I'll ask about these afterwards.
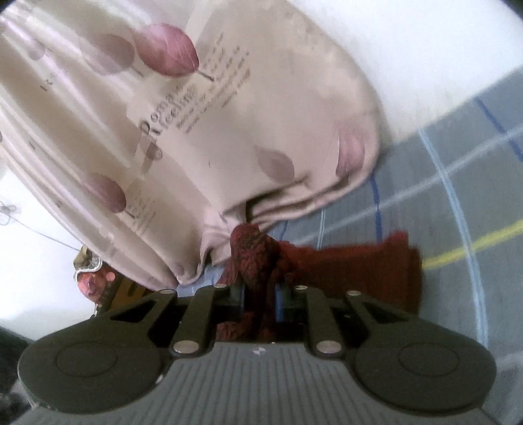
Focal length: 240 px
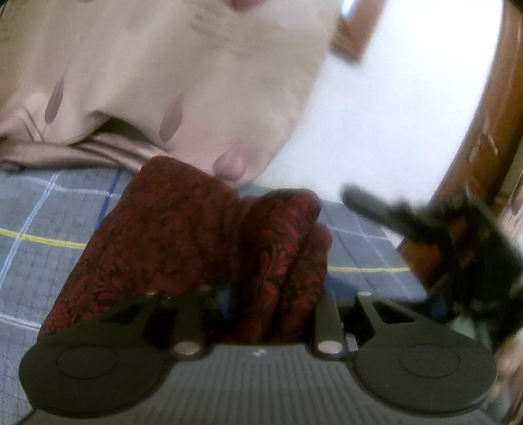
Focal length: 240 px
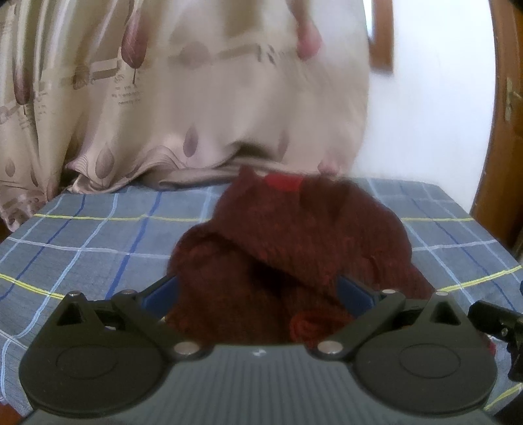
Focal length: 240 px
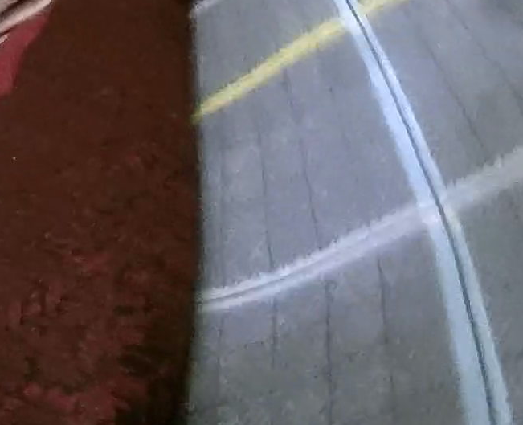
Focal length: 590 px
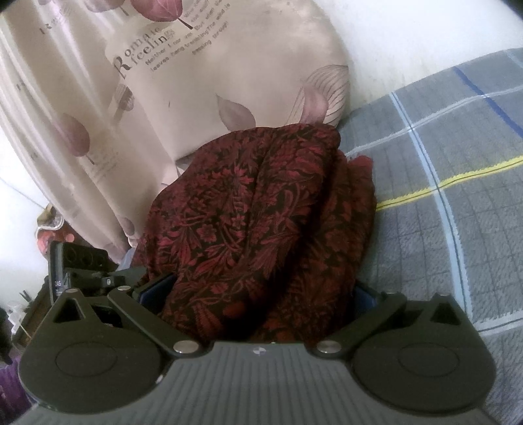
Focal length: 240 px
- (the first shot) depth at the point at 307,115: 13.6 inches
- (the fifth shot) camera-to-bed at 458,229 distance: 4.2 inches
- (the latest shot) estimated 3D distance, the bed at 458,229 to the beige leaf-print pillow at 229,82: 14.7 inches
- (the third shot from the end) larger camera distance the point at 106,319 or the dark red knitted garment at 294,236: the dark red knitted garment at 294,236
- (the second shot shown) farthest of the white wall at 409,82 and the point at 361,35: the white wall at 409,82
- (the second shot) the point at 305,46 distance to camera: 13.3 inches
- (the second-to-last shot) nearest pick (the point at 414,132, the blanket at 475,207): the blanket at 475,207
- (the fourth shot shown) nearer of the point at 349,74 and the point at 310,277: the point at 310,277
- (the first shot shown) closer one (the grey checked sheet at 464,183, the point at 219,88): the grey checked sheet at 464,183
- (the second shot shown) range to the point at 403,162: 23.2 inches
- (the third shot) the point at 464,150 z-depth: 24.4 inches
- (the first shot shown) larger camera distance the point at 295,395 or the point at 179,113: the point at 179,113
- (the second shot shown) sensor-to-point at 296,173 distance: 22.0 inches
